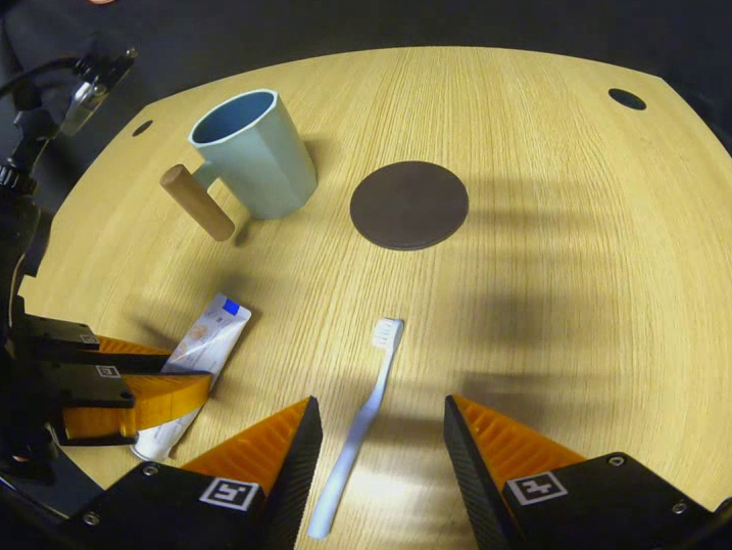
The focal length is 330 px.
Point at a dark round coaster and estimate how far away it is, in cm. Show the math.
Location: (408, 207)
Opposite edges: (350, 205), (468, 205)
Size in pixels = 468 − 350 = 118 px
Actual size ≈ 8.6 cm
Distance from the camera = focal length × actual size ÷ size in pixels = 330 × 8.6 ÷ 118 = 24.1 cm
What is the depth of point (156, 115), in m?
0.486
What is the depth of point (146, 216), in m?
0.307
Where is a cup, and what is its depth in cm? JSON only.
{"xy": [245, 140], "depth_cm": 18.5}
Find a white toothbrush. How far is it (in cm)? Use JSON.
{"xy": [386, 337], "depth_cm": 18.8}
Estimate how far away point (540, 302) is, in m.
0.180
